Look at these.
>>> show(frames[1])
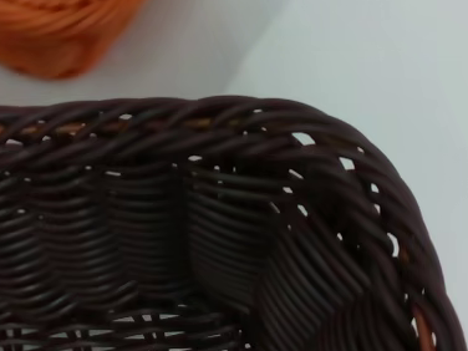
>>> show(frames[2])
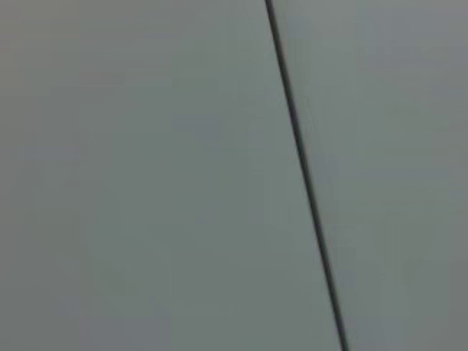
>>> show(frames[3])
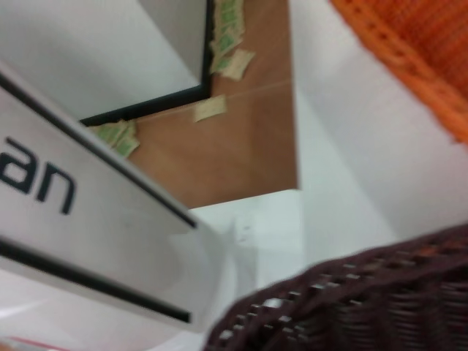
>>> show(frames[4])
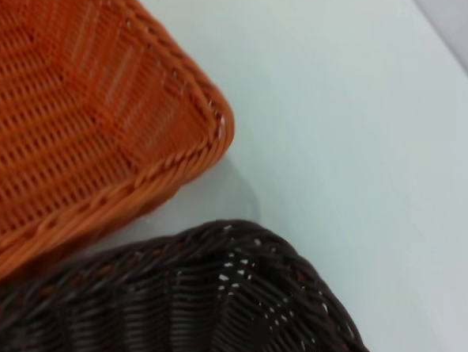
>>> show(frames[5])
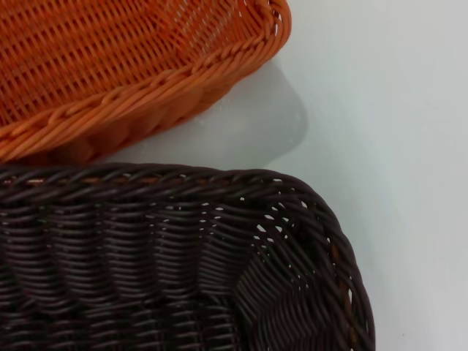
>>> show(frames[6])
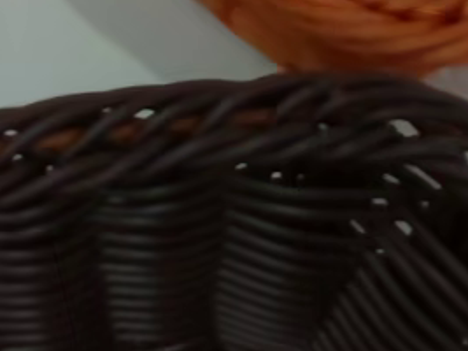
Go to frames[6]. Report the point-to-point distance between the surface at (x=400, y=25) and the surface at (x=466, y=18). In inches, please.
0.5 inches
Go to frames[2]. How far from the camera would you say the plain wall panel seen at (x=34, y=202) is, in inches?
14.2 inches
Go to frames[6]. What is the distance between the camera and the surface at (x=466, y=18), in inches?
7.9 inches
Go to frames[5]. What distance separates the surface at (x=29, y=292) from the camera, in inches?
9.2 inches
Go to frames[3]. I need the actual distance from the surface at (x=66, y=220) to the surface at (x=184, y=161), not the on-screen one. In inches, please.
37.4 inches
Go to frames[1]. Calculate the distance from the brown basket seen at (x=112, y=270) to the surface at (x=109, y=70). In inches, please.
4.9 inches
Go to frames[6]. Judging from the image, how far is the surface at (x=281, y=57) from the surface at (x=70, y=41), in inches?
2.3 inches
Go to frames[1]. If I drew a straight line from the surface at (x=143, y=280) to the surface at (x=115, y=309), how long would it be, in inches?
0.7 inches
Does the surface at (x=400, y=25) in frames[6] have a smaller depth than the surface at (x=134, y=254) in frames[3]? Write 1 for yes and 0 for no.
1
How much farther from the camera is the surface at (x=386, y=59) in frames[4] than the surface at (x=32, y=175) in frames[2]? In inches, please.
3.4 inches
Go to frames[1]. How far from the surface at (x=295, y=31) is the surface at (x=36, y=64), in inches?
5.4 inches
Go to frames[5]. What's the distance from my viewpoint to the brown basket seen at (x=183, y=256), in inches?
9.3 inches
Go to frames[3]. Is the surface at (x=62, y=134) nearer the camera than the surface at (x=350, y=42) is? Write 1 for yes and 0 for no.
0
